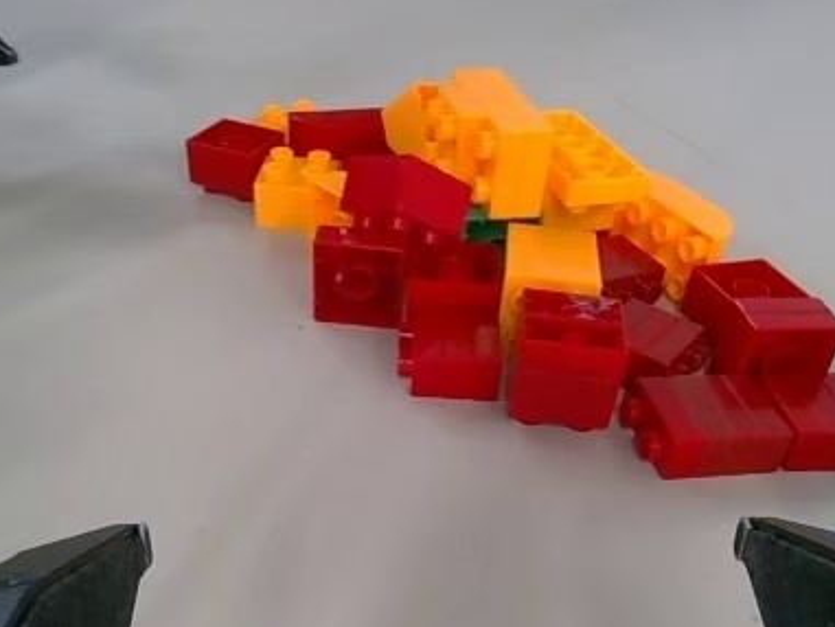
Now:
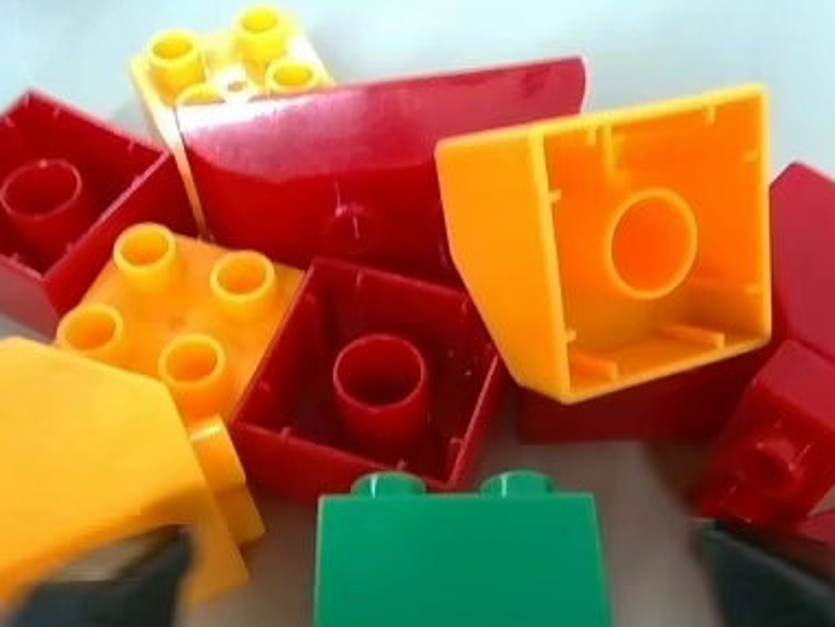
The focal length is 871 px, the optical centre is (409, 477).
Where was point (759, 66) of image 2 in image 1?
hidden
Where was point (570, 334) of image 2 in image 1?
[402, 137]
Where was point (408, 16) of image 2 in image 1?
hidden
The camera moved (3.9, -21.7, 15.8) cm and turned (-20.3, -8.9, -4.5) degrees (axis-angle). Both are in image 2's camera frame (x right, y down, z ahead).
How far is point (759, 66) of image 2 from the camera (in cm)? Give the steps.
Same point in image 1: hidden, so can't triangulate
Depth by eye ≈ 17.6 cm
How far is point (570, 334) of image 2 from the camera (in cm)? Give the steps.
Same point in image 1: (402, 137)
Lens distortion: small
Corrected for the turn = (402, 137) rotated by (20.3, 8.9, 4.5) degrees = (603, -300)
Shift in y = -300 − 334 = -634 px
Pixels from centre = -300 − 477 = -777 px
Depth = (focal length × move down − pixels from centre × move ahead) / shift = (871 × (-21.7) − (-777) × 15.8) / (-634) = (-18900.7 − (-12276.6)) / (-634) = -6624.1 / (-634) = 10.4 cm
